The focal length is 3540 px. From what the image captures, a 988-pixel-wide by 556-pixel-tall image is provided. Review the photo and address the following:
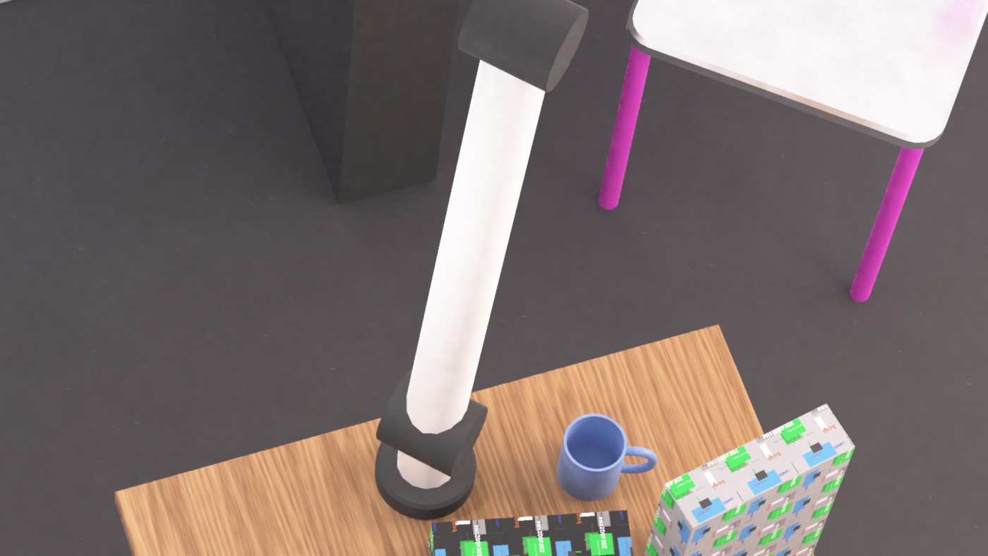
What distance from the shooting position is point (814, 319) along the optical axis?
4990 millimetres

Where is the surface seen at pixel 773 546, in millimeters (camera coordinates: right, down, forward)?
(291, 279, 3688)

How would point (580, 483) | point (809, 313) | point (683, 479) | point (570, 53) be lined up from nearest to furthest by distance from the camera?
point (570, 53)
point (683, 479)
point (580, 483)
point (809, 313)

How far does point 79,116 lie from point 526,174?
643mm

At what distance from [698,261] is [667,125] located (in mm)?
224

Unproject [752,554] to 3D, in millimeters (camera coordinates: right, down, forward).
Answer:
(268, 287, 3674)

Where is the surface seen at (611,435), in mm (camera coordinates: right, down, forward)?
(126, 169, 3808)

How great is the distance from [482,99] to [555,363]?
1.733 metres

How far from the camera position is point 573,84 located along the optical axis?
514.0 cm

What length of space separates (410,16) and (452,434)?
108.4cm

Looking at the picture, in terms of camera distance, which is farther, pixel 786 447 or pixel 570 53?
pixel 786 447

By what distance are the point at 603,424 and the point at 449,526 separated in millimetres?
203

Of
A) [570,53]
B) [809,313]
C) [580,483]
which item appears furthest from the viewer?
[809,313]

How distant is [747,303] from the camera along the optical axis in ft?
16.383

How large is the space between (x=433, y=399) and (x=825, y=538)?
4.413 ft

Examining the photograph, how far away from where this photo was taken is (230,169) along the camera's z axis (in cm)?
503.0

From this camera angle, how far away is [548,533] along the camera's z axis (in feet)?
12.276

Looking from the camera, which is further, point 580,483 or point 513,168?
point 580,483

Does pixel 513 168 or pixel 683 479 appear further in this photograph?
pixel 683 479

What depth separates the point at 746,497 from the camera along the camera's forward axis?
11.525ft

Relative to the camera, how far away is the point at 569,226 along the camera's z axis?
503.0 centimetres

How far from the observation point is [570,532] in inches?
147.40

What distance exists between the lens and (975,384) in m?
4.962
